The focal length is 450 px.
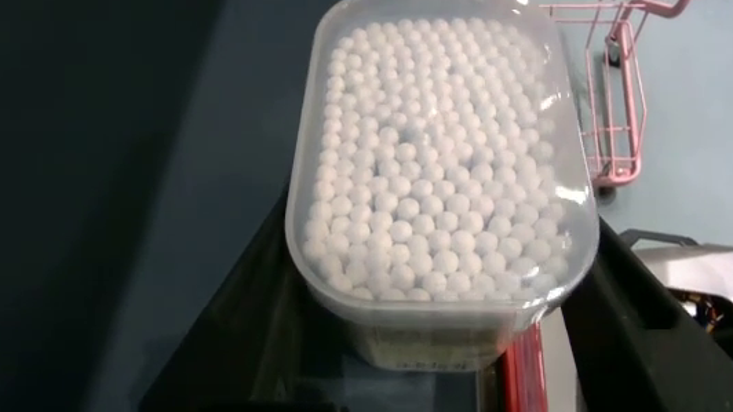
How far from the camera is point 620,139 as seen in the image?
1244 mm

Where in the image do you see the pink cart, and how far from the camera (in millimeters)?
(630, 120), 1262 millimeters

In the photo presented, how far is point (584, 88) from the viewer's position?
4.526 ft

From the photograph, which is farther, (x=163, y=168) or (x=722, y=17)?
(x=722, y=17)

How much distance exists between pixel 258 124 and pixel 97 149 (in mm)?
78

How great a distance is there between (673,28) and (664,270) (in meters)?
1.078

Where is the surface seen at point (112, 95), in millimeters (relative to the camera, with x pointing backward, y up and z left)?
(-241, 57, 130)

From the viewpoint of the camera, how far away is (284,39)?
0.828ft

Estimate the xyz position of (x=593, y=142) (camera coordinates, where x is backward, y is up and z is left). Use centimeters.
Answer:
(-125.1, 18.0, -64.6)

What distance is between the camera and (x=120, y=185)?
8.45 inches

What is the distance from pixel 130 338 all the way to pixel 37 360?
35mm

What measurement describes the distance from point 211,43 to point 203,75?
2.3 cm

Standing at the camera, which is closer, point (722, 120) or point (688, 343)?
point (688, 343)

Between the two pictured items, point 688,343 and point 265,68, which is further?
point 265,68

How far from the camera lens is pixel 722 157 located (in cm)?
121.5

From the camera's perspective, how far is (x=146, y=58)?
253mm

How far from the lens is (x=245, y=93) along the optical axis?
9.29 inches

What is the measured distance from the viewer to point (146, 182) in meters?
0.215
